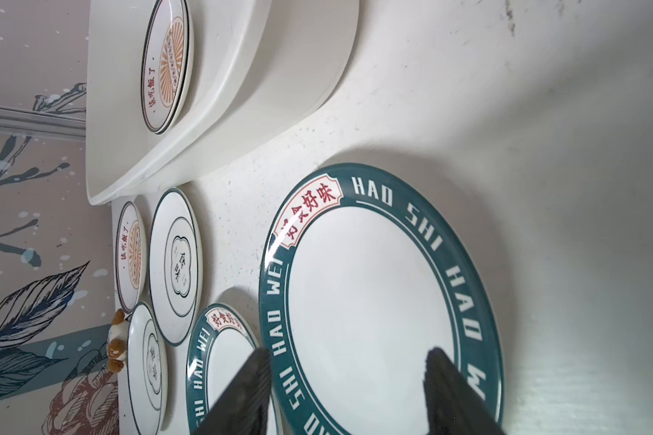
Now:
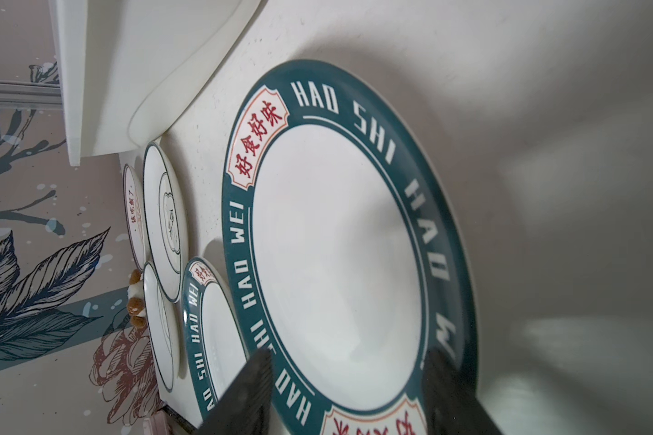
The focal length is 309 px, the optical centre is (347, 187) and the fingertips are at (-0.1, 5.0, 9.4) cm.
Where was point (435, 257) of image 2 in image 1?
[469, 322]
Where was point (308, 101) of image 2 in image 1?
[364, 192]
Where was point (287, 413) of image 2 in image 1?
out of view
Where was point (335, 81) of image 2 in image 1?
[394, 186]
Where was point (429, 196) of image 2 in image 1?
[468, 279]
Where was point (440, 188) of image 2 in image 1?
[478, 275]
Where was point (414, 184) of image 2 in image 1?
[456, 269]
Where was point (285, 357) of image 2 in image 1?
[314, 402]
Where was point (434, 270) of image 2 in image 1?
[468, 332]
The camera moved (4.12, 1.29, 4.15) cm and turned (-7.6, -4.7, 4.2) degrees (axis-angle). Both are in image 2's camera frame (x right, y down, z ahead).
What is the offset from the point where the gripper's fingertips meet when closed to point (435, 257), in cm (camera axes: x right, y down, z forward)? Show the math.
Match in image 1: (469, 322)
Lens distortion: small
Corrected for the turn = (469, 322) rotated by (7.6, 4.7, -4.2) degrees = (501, 270)
Shift in x = 501 - 435 = 66 px
Pixels from centre = 501 - 347 = 154 px
Depth = (focal length * move right - pixels from centre * move ahead) / shift = (309 * 4.12 - 154 * 4.15) / 66 = (1273.08 - 639.1) / 66 = 633.98 / 66 = 9.6 cm
Right of the camera: about 2.7 cm
Down from the camera: about 2.0 cm
Offset = (right, down, depth) - fingertips = (2.7, 2.0, 9.6) - (-0.1, 5.0, 9.4) = (2.8, -3.0, 0.2) cm
Between the fingers? no
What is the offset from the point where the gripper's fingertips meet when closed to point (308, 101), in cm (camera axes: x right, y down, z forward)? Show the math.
Match in image 1: (364, 192)
Lens distortion: small
Corrected for the turn = (364, 192) rotated by (7.6, 4.7, -4.2) degrees = (389, 149)
Shift in x = 389 - 308 = 81 px
Pixels from centre = 389 - 347 = 42 px
Depth = (focal length * move right - pixels from centre * move ahead) / shift = (309 * 4.12 - 42 * 4.15) / 81 = (1273.08 - 174.3) / 81 = 1098.78 / 81 = 13.6 cm
Right of the camera: about -1.7 cm
Down from the camera: about -3.5 cm
Offset = (right, down, depth) - fingertips = (-1.7, -3.5, 13.6) - (-0.1, 5.0, 9.4) = (-1.6, -8.5, 4.2) cm
Between the fingers? no
